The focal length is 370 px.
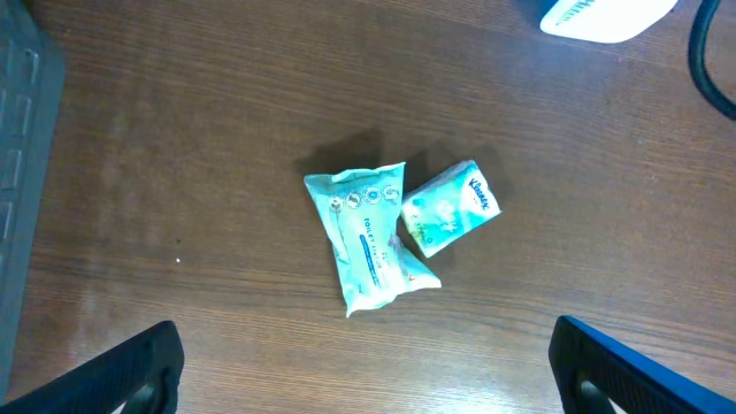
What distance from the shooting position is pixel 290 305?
32.3 cm

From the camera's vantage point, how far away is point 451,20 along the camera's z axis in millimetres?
330

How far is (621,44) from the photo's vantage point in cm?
34.9

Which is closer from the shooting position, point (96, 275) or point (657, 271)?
point (96, 275)

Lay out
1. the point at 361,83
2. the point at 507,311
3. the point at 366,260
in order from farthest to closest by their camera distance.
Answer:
the point at 507,311, the point at 361,83, the point at 366,260

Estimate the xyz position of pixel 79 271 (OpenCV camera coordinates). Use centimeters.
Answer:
(-23.7, 5.2, 30.3)

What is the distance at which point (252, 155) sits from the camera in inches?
12.39

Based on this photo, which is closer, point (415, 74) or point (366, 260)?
point (366, 260)

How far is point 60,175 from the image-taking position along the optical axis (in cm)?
29.8

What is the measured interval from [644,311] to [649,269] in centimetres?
4.1

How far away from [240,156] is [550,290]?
30.6 centimetres

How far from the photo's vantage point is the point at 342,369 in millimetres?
331

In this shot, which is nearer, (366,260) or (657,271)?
(366,260)

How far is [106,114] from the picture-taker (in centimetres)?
30.0

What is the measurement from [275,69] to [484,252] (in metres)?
0.244

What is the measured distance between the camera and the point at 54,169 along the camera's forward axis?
0.975 ft

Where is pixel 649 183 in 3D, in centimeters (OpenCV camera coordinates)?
(27.2, -2.4, 35.8)

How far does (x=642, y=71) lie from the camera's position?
0.353 m

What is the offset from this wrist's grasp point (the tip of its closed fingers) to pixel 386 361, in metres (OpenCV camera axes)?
(0.017, 0.105, 0.240)

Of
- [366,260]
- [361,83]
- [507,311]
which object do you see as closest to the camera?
[366,260]

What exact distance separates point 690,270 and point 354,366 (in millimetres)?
344

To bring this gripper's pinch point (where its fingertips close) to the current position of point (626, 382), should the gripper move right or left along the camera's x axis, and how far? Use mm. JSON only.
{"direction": "right", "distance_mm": 49}

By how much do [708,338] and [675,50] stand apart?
288 millimetres

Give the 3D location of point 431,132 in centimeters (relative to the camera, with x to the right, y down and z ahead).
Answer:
(5.6, -6.7, 33.2)

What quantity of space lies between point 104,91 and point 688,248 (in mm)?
552

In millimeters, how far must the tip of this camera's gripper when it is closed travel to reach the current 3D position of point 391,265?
198

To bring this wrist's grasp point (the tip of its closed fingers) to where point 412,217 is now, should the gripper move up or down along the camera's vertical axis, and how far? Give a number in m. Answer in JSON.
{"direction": "up", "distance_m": 0.026}
